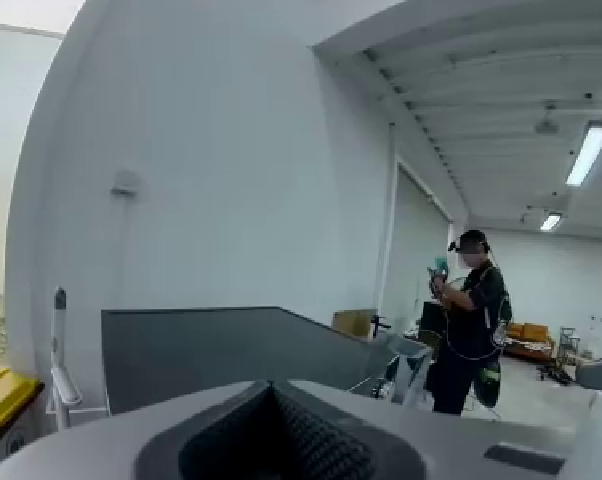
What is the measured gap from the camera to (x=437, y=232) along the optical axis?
4.124 metres

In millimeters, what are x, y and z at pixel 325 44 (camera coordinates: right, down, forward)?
(183, -1220, 1307)

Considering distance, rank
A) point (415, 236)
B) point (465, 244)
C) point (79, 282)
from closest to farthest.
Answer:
point (79, 282), point (465, 244), point (415, 236)

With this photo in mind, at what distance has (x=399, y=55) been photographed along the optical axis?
5.112 feet

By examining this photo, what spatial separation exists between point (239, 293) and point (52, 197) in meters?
0.829

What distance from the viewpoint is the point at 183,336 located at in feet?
1.462

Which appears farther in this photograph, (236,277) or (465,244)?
(465,244)

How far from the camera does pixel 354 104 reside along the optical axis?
1.698 meters

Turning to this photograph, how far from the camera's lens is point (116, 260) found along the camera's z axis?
2.233 ft

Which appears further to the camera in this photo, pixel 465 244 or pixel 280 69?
pixel 465 244

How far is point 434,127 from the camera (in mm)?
2386

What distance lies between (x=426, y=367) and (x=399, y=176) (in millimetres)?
2004

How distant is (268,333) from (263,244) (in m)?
0.633

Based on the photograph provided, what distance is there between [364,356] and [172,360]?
0.400 m

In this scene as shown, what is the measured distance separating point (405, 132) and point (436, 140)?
60.8 cm

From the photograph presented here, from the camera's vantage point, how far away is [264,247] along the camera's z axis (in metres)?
1.159

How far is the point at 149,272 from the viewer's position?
2.517 feet

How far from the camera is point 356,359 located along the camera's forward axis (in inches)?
18.82

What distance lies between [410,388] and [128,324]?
5.575 feet

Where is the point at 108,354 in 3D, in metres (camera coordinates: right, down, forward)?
(-0.314, 0.185, 0.293)

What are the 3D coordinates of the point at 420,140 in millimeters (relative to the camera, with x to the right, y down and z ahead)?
(1327, -1114, 2516)

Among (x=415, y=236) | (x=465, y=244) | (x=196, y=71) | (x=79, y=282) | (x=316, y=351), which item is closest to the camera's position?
(x=316, y=351)

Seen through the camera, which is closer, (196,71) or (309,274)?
(196,71)
